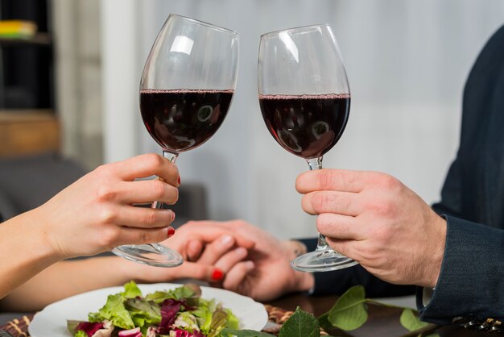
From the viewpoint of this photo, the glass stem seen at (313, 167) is 90.5 cm away.
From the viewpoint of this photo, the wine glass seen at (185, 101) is 85.8 cm away.
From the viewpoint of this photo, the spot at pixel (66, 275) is 109.6 cm away.
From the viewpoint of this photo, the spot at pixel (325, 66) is 84.6 cm away.
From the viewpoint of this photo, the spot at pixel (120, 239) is 82.2 cm away.
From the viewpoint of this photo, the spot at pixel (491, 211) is 125.7 cm away.
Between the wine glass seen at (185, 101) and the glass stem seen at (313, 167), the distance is 12.7 cm.
